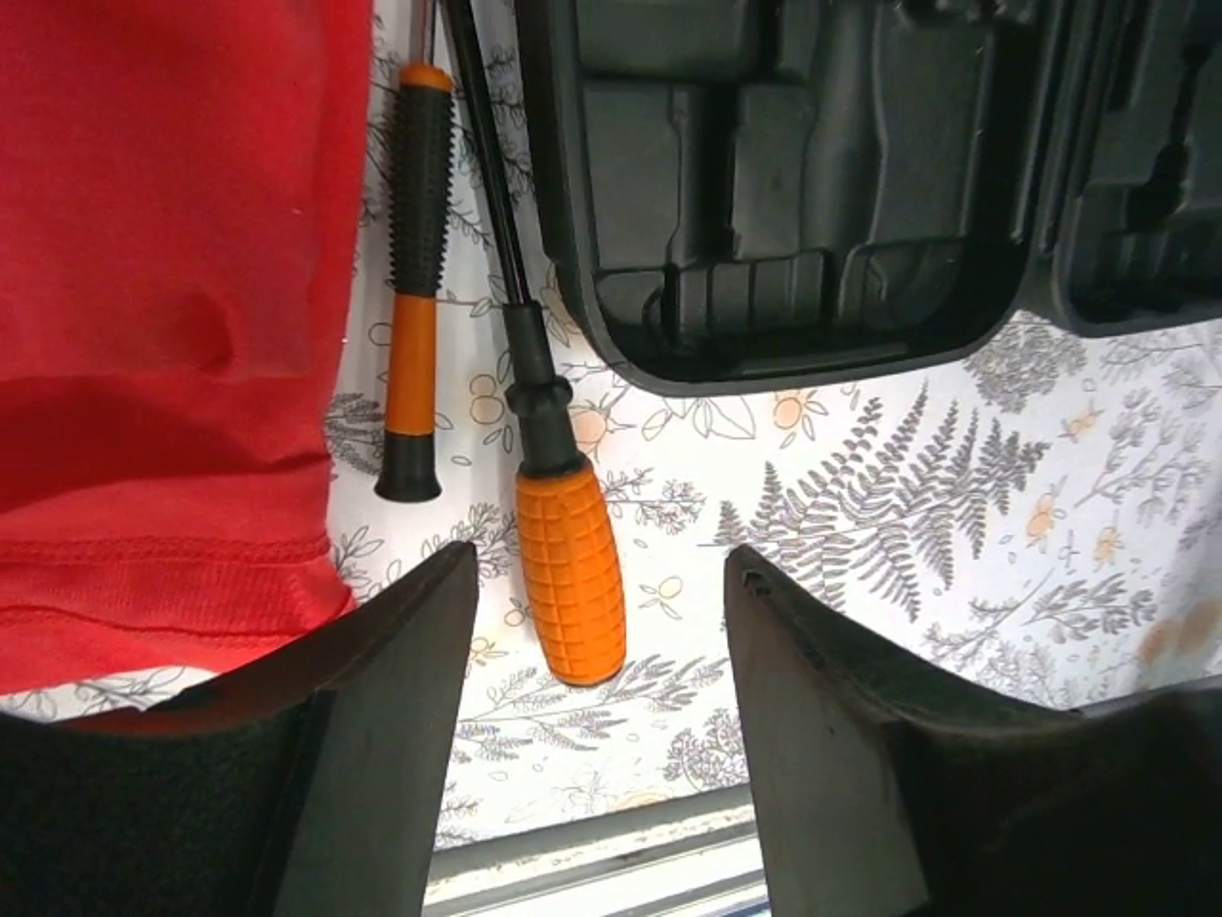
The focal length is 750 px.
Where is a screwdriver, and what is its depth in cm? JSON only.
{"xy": [422, 119], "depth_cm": 15.1}
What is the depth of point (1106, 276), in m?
0.26
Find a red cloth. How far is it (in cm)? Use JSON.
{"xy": [184, 142], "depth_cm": 10.6}
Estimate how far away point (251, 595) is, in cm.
16.0
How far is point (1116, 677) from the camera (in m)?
0.40
